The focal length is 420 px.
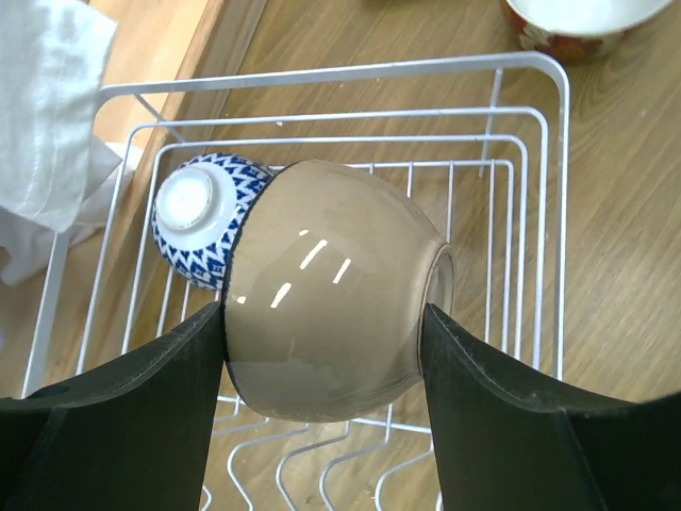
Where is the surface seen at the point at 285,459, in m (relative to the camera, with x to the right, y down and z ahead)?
(-0.045, 0.155, 0.323)

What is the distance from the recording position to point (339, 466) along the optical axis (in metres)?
0.313

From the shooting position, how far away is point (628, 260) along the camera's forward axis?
0.289 m

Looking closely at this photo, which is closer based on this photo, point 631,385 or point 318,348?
point 318,348

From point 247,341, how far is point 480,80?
0.306 meters

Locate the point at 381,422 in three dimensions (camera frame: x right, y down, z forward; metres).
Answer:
(0.028, 0.120, 0.309)

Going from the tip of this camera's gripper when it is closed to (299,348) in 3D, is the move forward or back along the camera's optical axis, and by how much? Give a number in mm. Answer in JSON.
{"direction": "back", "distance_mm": 20}

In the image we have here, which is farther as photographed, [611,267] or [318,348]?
[611,267]

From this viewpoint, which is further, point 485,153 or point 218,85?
point 485,153

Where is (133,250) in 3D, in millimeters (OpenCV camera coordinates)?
(-177, -8, 350)

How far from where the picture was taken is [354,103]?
1.197 feet

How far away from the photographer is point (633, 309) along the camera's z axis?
283 mm

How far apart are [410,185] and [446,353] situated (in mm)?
250

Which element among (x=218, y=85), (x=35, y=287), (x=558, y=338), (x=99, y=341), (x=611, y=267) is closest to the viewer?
(x=558, y=338)

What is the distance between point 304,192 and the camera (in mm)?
145

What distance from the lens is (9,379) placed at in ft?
1.312

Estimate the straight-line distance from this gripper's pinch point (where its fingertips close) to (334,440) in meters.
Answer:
0.206

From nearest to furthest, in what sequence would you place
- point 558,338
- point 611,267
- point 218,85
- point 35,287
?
point 558,338, point 218,85, point 611,267, point 35,287

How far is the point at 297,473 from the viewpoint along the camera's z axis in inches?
12.62

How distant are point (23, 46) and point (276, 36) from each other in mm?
287

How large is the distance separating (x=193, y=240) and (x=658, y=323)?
327 mm

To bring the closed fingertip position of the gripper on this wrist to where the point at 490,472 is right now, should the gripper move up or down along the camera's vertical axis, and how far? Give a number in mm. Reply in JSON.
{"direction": "down", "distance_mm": 18}

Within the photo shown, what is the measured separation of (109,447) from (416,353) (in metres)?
0.096

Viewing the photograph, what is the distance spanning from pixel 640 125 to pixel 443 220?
158 millimetres

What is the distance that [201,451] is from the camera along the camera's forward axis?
10.8cm

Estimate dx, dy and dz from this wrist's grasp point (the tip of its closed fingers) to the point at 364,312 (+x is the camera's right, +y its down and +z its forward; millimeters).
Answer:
(13, -3, -18)

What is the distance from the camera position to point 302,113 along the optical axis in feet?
1.235
